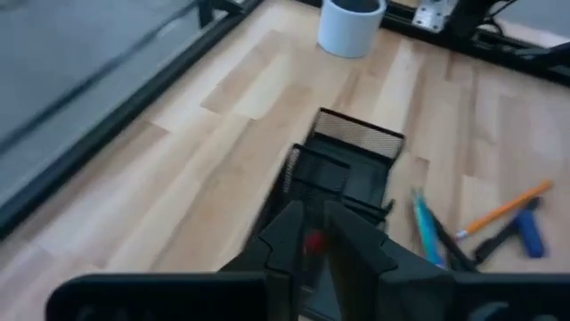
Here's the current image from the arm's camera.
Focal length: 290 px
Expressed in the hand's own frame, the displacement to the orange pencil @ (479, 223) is 202 millimeters to the right, 114 millimeters down and 180 millimeters forward.
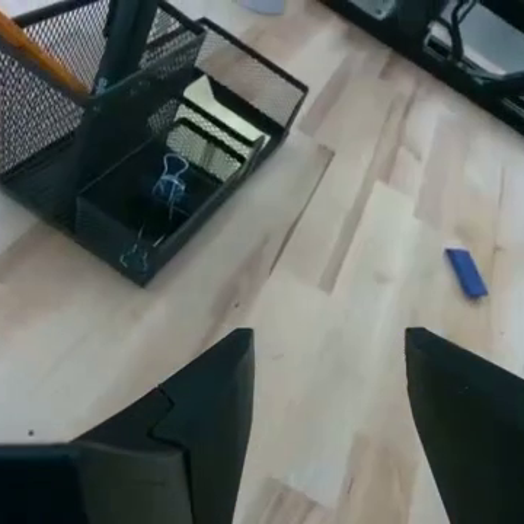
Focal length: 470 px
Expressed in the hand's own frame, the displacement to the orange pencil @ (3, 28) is 129 millimeters to the left, 83 millimeters up and 120 millimeters forward.
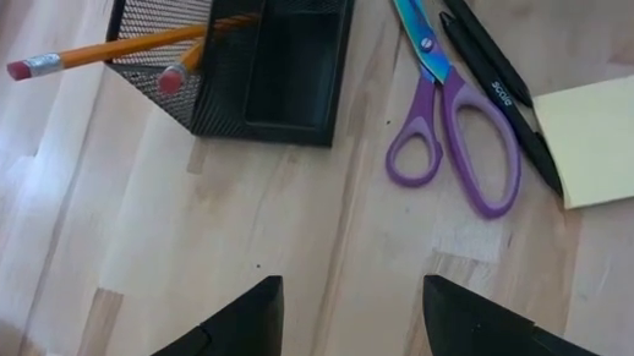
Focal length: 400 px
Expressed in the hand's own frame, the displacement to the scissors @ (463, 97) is 84 millimeters to the right, 46 millimeters up and 174 millimeters forward.
